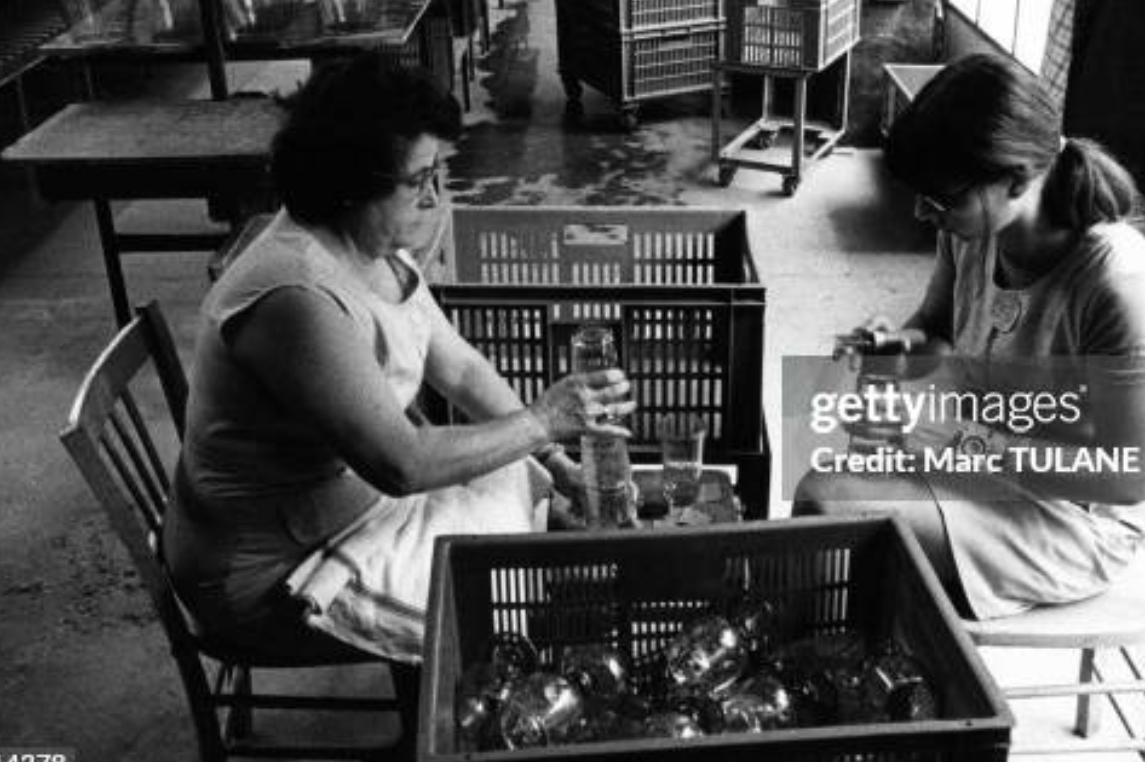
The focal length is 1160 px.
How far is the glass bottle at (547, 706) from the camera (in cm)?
133.0
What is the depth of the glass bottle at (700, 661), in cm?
140.7
